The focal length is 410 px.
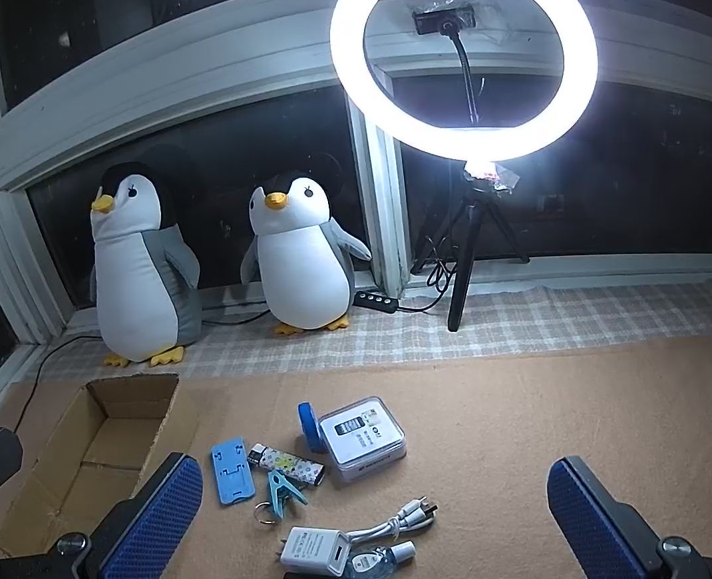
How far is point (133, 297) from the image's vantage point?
20.82 inches

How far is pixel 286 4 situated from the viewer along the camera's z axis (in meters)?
0.403

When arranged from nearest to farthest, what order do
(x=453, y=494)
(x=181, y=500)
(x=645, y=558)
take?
(x=645, y=558) < (x=181, y=500) < (x=453, y=494)

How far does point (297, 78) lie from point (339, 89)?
0.232 feet

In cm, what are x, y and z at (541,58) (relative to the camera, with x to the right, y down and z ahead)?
(21.8, -28.8, 40.8)

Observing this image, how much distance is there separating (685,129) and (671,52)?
0.138m

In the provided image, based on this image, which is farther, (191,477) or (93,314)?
(93,314)

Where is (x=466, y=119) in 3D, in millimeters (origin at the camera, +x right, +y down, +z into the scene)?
(119, -190, 416)

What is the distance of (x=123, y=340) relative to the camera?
54.4 cm

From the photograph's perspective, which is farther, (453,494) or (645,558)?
(453,494)

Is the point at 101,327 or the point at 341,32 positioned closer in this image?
the point at 341,32

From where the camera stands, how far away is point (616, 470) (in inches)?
11.78

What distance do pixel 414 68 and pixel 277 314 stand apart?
0.367 metres

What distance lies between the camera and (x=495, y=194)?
19.00 inches

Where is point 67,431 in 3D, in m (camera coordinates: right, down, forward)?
(-0.357, 0.160, 0.391)

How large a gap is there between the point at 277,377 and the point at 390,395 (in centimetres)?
14.8

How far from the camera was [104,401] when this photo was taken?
0.455 m

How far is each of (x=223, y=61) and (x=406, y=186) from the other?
29.9 cm

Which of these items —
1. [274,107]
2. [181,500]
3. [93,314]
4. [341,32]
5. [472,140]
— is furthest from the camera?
[93,314]

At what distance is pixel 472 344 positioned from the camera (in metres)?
0.498

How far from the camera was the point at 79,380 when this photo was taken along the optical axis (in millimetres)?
565

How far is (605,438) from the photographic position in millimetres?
334

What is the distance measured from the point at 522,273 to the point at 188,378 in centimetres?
51.4
